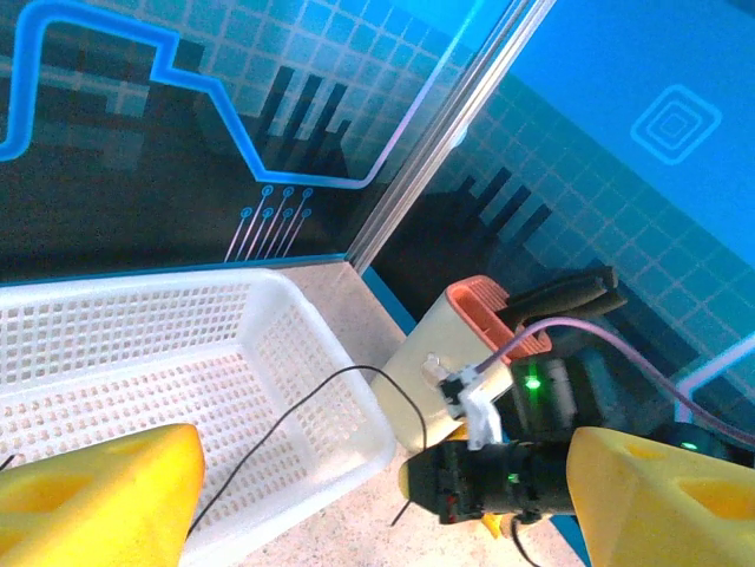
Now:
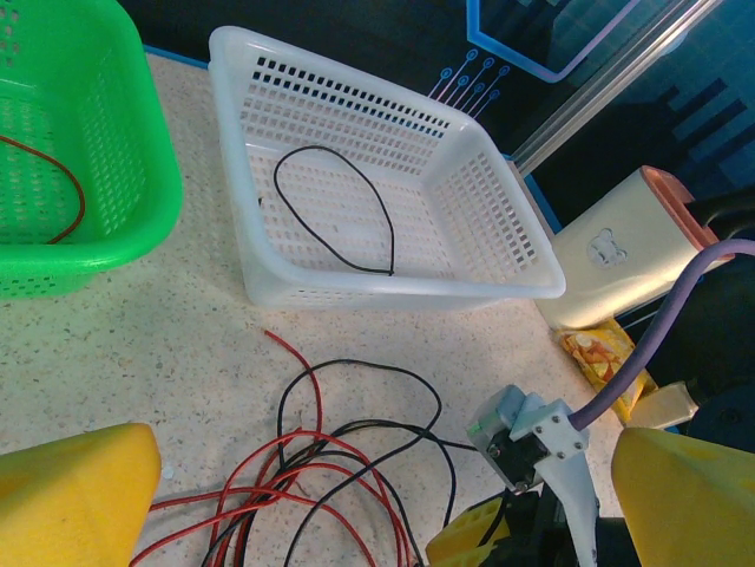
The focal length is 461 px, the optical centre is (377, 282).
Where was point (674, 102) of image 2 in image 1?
[473, 189]
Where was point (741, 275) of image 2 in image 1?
[568, 345]
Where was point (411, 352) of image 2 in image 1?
out of view
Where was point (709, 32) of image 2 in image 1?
[484, 126]
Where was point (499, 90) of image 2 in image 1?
[310, 208]
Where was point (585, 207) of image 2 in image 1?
[426, 293]
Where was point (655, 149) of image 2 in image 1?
[470, 234]
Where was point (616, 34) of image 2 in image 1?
[406, 137]
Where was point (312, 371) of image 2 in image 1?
out of view
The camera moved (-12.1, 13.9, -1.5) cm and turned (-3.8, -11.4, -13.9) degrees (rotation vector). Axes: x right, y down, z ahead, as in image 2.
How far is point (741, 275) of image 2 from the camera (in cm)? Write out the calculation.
Match in image 1: (568, 345)
Lens distortion: small
With the camera's turn undone = (568, 345) rotated by (3.8, 11.4, 13.9) degrees = (663, 379)
Shift in y = 379 − 275 = 104 px
Pixels from centre = 379 − 282 = 97 px
Depth = (focal length × move down − pixels from centre × move ahead) / shift = (461 × 13.9 − 97 × (-1.5)) / 104 = (6407.9 − (-145.5)) / 104 = 6553.4 / 104 = 63.0 cm
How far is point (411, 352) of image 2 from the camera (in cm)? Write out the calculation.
Match in image 1: out of view, so can't triangulate
Estimated depth ≈ 45.2 cm
